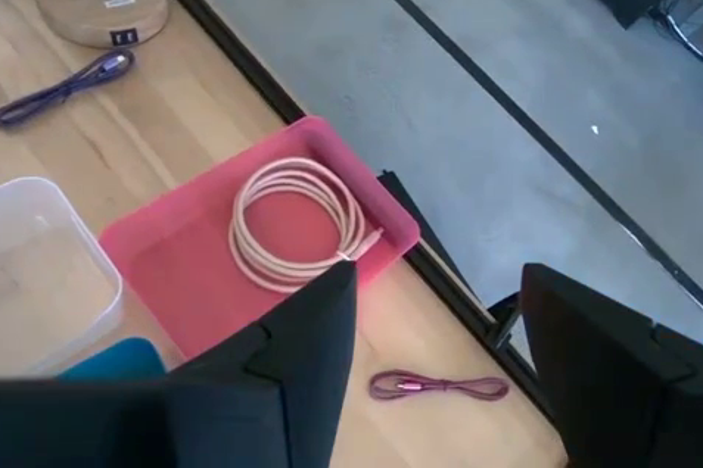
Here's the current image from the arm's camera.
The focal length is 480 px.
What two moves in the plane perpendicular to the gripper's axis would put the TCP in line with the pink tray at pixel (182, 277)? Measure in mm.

left by 227 millimetres and down by 182 millimetres

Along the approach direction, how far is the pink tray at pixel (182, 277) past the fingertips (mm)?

324 millimetres

